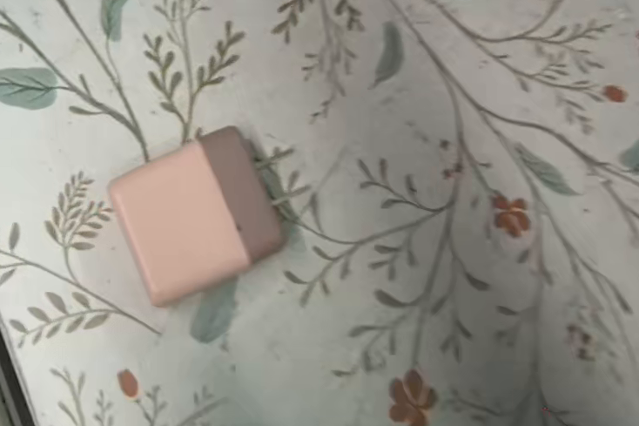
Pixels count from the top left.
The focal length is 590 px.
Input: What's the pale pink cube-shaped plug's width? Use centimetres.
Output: ~4.4cm
